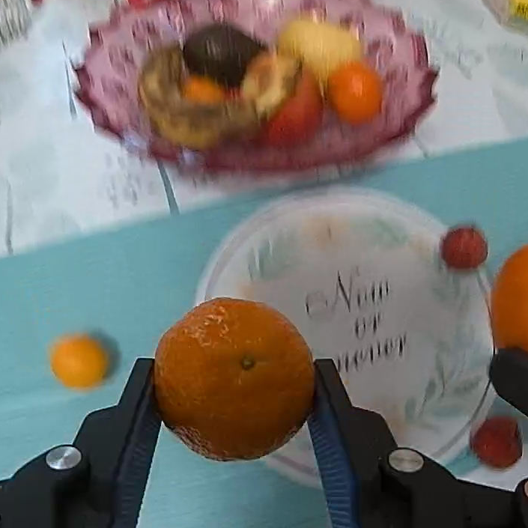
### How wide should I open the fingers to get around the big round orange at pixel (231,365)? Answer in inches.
1.4 inches

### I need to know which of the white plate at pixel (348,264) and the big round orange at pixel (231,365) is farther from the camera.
The white plate

